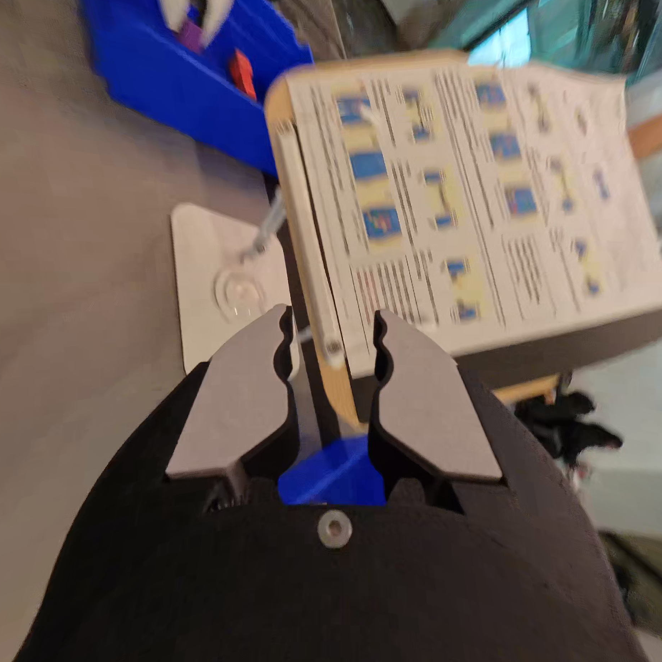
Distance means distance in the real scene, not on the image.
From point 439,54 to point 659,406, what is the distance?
465.3 centimetres

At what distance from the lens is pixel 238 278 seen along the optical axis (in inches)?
14.82

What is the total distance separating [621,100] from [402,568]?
0.579 metres

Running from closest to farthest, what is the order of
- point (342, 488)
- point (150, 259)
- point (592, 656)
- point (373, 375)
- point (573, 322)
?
point (592, 656) → point (373, 375) → point (573, 322) → point (150, 259) → point (342, 488)

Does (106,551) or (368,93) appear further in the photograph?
(368,93)

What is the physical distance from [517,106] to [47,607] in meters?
0.438

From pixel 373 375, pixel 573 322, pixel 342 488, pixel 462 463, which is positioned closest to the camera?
pixel 462 463

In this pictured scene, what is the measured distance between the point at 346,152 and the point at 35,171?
0.905 feet

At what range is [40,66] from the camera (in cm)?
27.4

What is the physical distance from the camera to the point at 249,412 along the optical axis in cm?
7.7

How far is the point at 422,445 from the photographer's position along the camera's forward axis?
0.069 m

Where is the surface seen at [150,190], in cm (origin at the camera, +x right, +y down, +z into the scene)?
(-20.5, -16.0, 32.6)

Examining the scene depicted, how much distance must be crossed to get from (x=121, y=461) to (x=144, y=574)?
1.10 inches

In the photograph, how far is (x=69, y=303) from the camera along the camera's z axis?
25.1 centimetres

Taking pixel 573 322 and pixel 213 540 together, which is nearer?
pixel 213 540

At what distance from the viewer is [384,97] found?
27.7 cm

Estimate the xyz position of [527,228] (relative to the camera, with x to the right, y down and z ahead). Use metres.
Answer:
(0.191, -0.100, 0.276)

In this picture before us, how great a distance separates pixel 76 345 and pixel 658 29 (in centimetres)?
514.0

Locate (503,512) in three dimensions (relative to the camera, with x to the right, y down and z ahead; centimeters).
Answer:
(3.4, 3.5, 5.7)

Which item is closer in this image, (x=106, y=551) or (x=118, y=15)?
(x=106, y=551)

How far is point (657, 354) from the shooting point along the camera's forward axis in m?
3.114

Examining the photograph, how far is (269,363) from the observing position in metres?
0.093

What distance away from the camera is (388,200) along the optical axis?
0.266 metres
